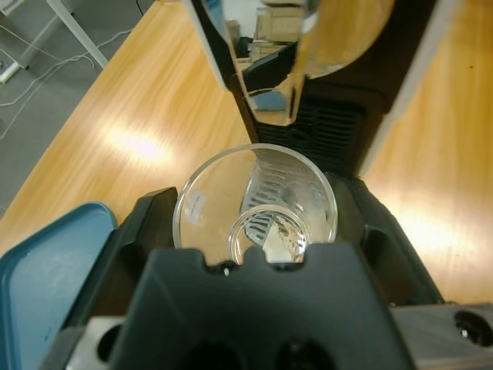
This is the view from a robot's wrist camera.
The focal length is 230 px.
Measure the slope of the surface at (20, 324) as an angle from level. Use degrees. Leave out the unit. 0
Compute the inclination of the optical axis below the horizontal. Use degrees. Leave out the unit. 62
